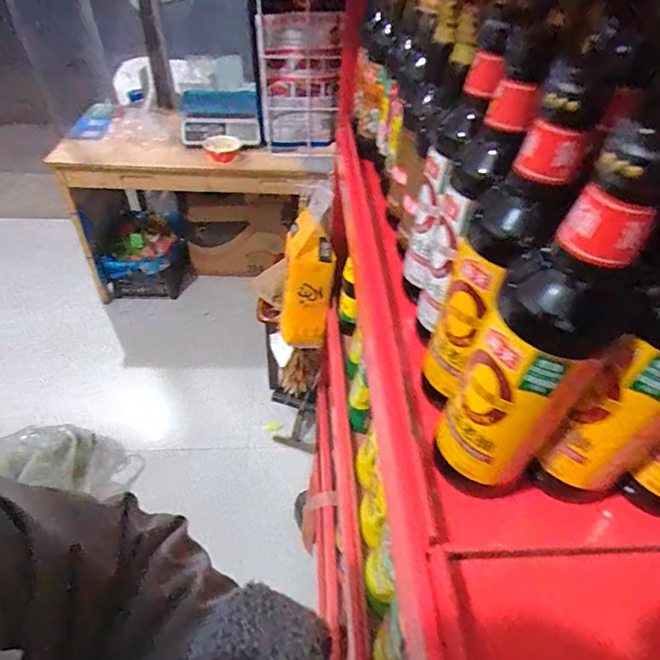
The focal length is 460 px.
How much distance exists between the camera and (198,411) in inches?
78.31

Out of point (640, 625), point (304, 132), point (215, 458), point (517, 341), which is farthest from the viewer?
point (215, 458)

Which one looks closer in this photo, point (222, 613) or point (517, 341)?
point (517, 341)

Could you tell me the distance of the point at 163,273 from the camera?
2.27 meters

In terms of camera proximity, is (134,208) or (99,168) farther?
(134,208)

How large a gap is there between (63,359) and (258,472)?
4.349 ft

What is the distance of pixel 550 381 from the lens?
0.750 feet

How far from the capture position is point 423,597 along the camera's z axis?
296mm

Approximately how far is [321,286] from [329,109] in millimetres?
330

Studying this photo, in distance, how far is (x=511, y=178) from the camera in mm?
327

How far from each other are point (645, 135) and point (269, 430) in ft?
5.89

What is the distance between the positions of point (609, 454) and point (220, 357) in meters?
1.94

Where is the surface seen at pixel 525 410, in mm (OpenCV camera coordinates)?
(105, 44, 246)

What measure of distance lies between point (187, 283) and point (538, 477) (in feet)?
7.55

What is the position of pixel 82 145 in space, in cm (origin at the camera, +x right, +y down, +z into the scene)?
(-101.4, -75.7, 187.1)

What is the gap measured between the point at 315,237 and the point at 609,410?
2.331ft

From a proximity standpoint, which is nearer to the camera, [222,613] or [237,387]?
[222,613]

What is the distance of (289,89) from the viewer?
797mm

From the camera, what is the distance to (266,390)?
6.442ft

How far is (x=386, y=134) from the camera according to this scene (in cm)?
61.3

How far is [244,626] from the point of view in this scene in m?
0.27

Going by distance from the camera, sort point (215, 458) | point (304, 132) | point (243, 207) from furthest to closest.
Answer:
point (243, 207)
point (215, 458)
point (304, 132)

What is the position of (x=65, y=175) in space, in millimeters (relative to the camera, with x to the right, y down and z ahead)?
(-1116, -651, 1928)
